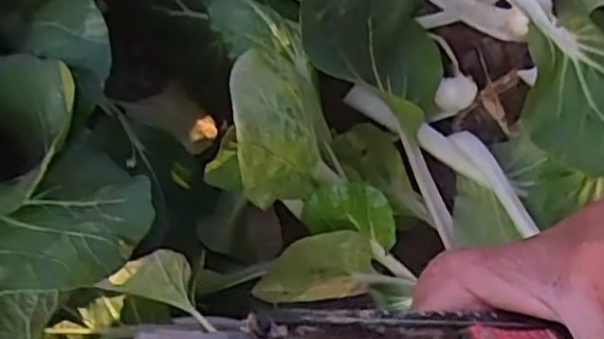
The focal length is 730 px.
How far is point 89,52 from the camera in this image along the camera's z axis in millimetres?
344

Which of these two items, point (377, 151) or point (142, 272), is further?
point (377, 151)

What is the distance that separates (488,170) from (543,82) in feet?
0.21

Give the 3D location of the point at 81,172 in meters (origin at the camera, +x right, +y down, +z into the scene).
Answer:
(-0.100, 0.002, 0.334)

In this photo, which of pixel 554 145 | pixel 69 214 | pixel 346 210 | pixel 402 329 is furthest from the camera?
pixel 554 145

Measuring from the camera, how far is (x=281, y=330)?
169 mm

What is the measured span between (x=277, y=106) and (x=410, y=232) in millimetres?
182

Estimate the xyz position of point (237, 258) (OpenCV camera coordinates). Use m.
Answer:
(-0.042, 0.058, 0.474)

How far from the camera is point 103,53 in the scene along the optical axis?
34.3 centimetres

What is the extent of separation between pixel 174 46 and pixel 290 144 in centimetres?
19.7

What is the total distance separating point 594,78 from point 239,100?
0.24 meters

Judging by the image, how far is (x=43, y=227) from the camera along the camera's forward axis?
0.30 metres

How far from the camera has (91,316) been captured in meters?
0.38

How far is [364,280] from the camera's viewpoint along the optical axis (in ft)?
1.38

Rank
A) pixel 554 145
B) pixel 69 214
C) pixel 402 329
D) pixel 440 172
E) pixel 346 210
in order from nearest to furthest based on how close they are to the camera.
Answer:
pixel 402 329
pixel 69 214
pixel 346 210
pixel 554 145
pixel 440 172

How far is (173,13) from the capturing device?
1.596 ft

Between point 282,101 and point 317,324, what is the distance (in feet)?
0.60

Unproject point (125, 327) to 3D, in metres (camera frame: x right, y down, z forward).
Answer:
(-0.092, 0.082, 0.381)

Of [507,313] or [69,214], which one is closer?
[507,313]

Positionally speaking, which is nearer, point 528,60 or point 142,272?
point 142,272

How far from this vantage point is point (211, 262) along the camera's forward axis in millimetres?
458

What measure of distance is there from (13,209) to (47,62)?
7.2 centimetres

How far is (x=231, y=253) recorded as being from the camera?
1.547 ft
